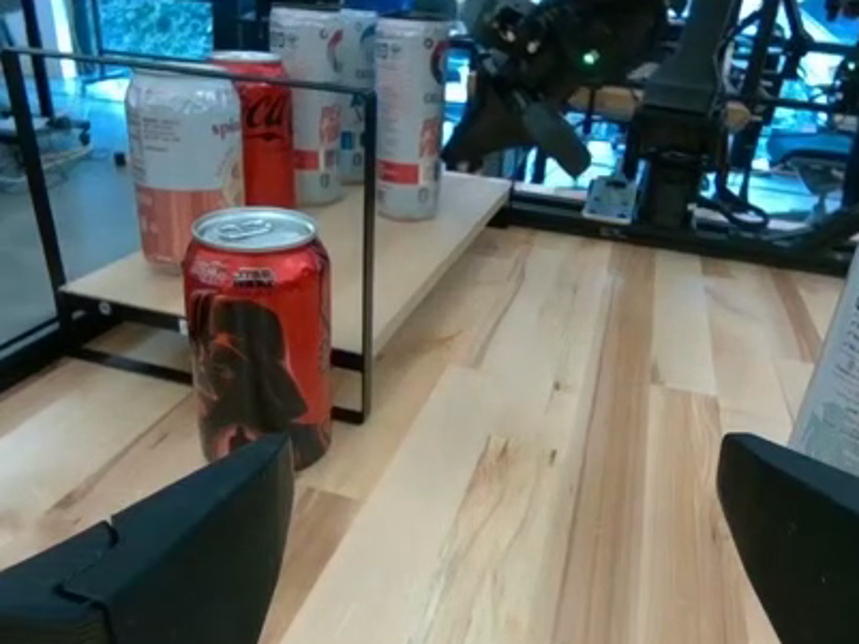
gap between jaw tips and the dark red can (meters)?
0.20m
